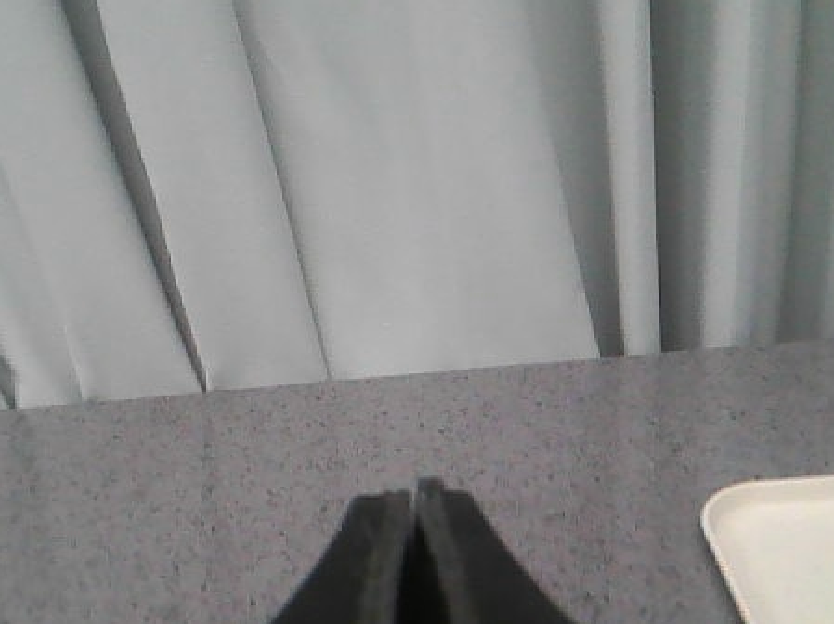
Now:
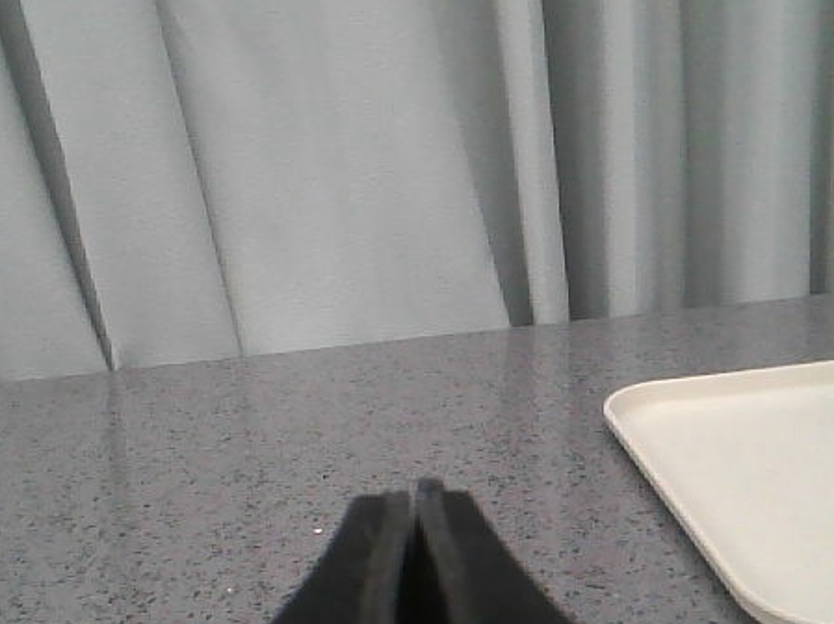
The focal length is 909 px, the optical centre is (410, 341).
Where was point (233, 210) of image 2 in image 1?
[319, 237]
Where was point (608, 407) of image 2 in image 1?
[703, 516]
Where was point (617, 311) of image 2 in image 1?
[710, 341]
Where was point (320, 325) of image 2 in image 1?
[405, 349]
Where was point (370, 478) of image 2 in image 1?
hidden
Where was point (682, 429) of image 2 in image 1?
[779, 542]
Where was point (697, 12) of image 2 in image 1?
[820, 26]
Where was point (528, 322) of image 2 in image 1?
[617, 351]
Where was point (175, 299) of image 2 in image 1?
[264, 327]
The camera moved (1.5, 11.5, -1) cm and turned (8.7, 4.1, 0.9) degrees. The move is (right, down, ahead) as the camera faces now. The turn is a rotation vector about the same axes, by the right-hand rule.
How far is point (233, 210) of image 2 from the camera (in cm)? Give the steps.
Same point in image 1: (319, 237)
Lens distortion: small
Corrected for the turn = (319, 237) rotated by (-8.7, -4.1, -0.9) degrees = (253, 377)
Disparity in y = 377 - 210 = 167 px
Pixels from centre = 377 - 341 = 36 px
Depth = (focal length · move down - pixels from centre · move ahead) / disparity = (909 · 11.5 - 36 · (-1)) / 167 = (10453.5 - (-36)) / 167 = 10489.5 / 167 = 62.8 cm
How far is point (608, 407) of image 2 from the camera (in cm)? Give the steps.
Same point in image 1: (703, 516)
Lens distortion: small
Corrected for the turn = (703, 516) rotated by (-8.7, -4.1, -0.9) degrees = (647, 655)
Disparity in y = 655 - 407 = 248 px
Pixels from centre = 655 - 341 = 314 px
Depth = (focal length · move down - pixels from centre · move ahead) / disparity = (909 · 11.5 - 314 · (-1)) / 248 = (10453.5 - (-314)) / 248 = 10767.5 / 248 = 43.4 cm
